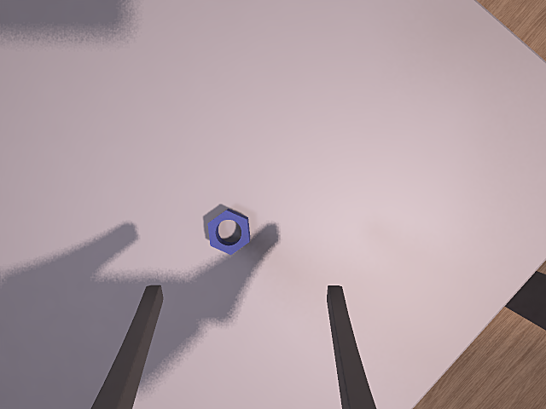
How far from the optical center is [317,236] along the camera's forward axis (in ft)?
0.71

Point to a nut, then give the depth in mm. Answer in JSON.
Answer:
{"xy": [223, 244], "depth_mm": 209}

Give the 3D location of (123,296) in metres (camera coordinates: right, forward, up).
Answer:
(-0.077, 0.220, -0.047)

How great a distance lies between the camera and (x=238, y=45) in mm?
210

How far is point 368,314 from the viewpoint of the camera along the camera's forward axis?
0.722 ft

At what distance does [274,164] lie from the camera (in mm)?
215

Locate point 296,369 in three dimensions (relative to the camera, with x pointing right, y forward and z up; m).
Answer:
(0.012, 0.222, -0.086)

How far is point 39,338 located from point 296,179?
157mm

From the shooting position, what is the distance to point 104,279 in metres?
0.22

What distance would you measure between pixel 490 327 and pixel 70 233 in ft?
3.92

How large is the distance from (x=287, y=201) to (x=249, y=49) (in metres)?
0.08

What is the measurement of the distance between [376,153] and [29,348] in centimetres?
20.6

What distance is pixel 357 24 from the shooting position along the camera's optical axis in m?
0.21

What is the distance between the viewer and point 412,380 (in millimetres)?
223

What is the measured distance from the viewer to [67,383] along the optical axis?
0.22m
